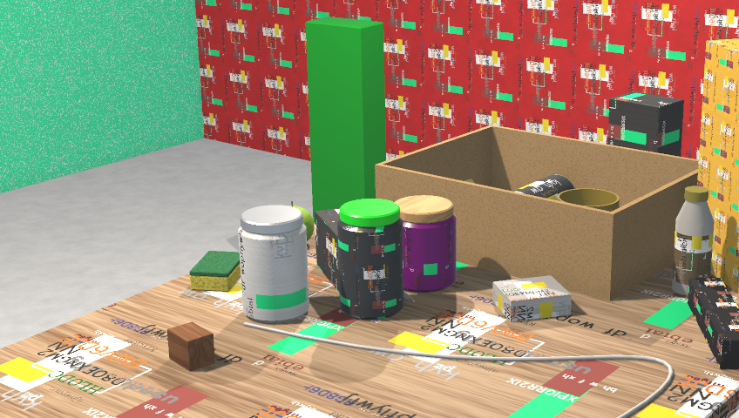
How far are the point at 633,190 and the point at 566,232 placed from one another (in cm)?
29.9

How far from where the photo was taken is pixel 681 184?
170.0 centimetres

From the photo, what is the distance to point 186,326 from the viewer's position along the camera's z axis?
1450mm

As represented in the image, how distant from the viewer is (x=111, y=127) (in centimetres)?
517.4

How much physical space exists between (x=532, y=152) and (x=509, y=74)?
96.69 inches

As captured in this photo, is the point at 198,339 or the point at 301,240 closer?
the point at 198,339

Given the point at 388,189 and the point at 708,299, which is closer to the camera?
the point at 708,299

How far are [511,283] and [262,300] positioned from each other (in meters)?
0.32

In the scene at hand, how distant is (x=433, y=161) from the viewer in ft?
6.26

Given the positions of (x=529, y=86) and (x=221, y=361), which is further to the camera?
(x=529, y=86)

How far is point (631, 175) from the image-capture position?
186.7 cm

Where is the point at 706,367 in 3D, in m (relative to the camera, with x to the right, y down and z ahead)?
(0.388, 0.182, 1.403)

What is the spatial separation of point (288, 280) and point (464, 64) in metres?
3.07

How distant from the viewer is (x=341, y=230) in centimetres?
153.6

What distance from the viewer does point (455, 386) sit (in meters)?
1.37

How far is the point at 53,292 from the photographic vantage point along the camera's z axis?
3.79 metres

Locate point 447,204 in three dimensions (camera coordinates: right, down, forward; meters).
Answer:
(0.105, -0.006, 1.640)

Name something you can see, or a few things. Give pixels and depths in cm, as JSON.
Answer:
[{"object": "block", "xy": [191, 346], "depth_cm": 141.5}, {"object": "sponge", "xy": [216, 272], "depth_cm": 165.6}]
